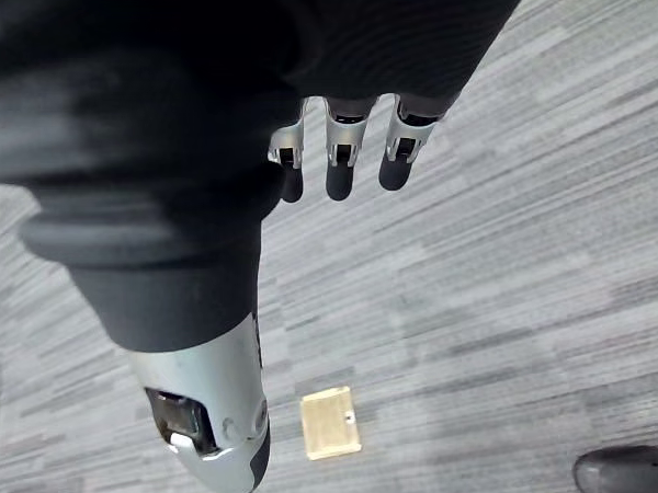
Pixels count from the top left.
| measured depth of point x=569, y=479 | 44.1 cm |
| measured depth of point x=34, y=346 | 113.5 cm |
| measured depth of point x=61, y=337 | 106.5 cm |
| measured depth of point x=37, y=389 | 103.0 cm |
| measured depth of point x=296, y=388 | 64.5 cm |
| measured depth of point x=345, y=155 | 16.8 cm |
